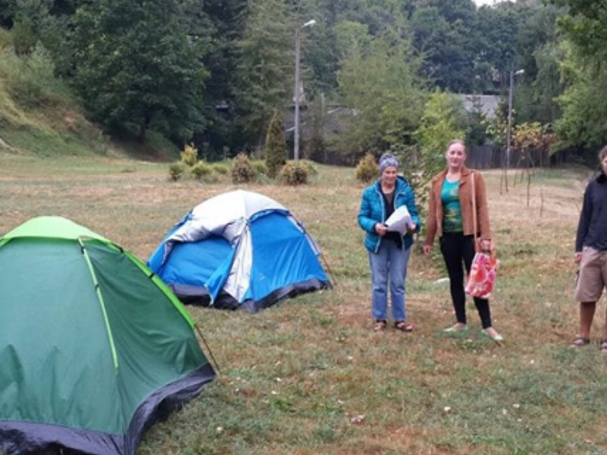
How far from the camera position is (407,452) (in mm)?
4346

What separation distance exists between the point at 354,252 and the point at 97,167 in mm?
21057

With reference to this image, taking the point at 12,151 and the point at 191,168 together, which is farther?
the point at 12,151

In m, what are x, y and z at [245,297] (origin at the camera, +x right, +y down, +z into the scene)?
(-0.57, 0.69, 7.56)

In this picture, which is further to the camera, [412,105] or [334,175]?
[412,105]

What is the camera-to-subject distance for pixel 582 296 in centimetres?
628

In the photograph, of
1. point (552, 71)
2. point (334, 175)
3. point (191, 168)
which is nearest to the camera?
point (191, 168)

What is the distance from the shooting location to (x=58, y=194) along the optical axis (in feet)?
61.7

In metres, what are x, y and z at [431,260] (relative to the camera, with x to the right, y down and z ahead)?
(1.70, 0.45, 10.33)

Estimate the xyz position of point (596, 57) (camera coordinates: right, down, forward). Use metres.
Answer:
(8.01, -4.64, 21.39)

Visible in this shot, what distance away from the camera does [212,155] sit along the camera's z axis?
152ft

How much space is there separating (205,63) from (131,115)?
28.2 feet

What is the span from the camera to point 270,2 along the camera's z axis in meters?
46.3

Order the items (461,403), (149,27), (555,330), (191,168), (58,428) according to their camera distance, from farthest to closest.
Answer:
(149,27) > (191,168) > (555,330) > (461,403) > (58,428)

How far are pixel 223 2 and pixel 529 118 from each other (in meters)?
21.1

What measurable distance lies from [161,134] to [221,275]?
124ft

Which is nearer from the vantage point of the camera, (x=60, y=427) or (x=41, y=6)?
(x=60, y=427)

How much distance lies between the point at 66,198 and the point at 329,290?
11.1 meters

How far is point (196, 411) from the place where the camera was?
4840 millimetres

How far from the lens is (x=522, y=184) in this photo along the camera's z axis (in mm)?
29771

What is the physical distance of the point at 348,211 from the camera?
16.2m

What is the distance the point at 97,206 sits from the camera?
16.3 metres

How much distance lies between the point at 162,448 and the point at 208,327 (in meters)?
2.59
